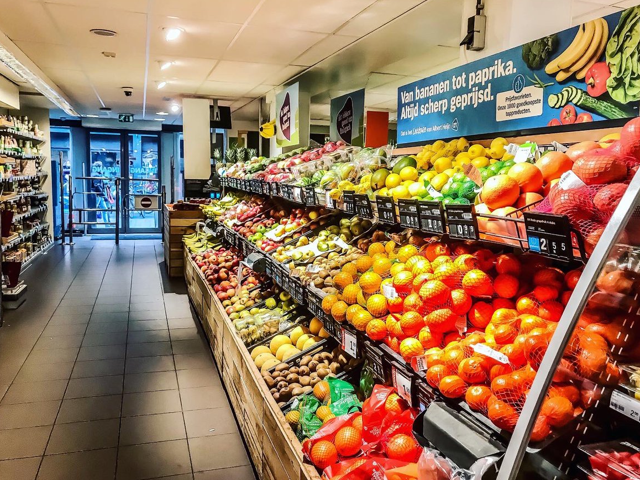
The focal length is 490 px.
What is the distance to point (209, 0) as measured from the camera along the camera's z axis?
3829 mm

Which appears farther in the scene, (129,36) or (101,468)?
(129,36)

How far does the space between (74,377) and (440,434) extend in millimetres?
3807

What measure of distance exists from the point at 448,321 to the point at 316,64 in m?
4.74

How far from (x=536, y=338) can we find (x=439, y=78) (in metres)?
1.69

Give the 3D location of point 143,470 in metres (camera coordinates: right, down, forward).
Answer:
(-1.04, 1.37, 2.88)

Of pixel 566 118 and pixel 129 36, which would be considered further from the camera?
pixel 129 36

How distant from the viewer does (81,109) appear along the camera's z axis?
36.1ft

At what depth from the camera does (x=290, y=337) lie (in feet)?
11.0

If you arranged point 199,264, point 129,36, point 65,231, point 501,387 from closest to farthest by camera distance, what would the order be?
point 501,387
point 129,36
point 199,264
point 65,231

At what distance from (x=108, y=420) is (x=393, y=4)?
3.74 meters

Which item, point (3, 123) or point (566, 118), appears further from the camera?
point (3, 123)

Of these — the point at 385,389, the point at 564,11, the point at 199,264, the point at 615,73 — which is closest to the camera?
the point at 615,73

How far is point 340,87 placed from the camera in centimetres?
729

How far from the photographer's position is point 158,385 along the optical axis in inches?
161

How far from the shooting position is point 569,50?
1.72 m

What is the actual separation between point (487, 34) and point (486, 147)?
0.96 m

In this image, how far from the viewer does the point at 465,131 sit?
2.40 meters

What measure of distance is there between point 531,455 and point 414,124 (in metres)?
2.13

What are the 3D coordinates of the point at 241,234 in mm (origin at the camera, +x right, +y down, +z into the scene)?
(-851, -63, 5278)

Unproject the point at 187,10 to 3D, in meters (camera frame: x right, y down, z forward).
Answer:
(-1.10, -1.91, 4.08)

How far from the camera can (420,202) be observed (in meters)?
1.83

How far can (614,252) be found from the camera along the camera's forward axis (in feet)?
3.08
